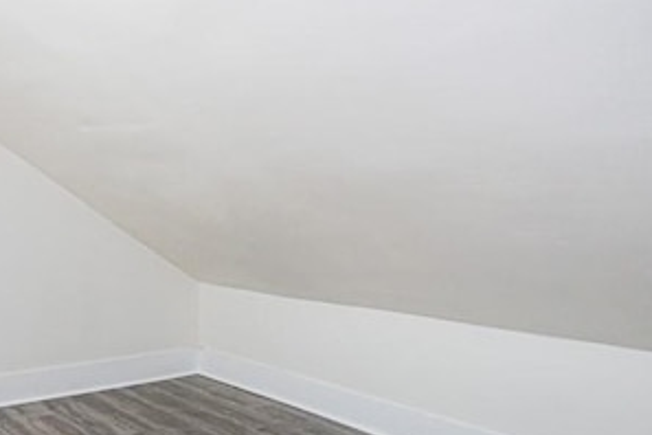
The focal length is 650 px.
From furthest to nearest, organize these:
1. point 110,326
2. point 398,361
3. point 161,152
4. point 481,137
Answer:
1. point 110,326
2. point 398,361
3. point 161,152
4. point 481,137

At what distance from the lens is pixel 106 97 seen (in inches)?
108

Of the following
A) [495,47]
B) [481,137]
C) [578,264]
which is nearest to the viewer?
[495,47]

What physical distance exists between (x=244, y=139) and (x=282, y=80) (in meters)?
0.52

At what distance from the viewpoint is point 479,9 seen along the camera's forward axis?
1.68 meters

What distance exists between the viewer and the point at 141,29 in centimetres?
220

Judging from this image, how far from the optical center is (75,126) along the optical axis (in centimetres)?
313

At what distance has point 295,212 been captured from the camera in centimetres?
311

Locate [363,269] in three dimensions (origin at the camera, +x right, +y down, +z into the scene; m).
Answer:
(0.16, 0.27, 3.41)

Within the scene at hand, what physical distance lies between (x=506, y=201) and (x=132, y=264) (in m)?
2.99

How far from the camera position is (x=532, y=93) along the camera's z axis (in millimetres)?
1868

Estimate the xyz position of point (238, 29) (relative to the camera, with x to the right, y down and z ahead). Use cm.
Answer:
(-29, -59, 204)

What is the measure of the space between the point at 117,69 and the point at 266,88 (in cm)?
67

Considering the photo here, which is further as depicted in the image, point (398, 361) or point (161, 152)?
point (398, 361)

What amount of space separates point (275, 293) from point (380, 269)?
128cm

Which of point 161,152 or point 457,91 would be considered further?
point 161,152

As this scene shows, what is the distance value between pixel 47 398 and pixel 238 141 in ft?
8.28

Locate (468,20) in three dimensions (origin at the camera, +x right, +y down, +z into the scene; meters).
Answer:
(0.33, -0.48, 1.72)

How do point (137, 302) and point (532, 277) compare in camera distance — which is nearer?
point (532, 277)

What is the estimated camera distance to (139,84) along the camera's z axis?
2.54 metres

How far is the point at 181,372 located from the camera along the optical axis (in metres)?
4.87

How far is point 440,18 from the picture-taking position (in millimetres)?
1742

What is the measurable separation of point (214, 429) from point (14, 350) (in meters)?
1.44
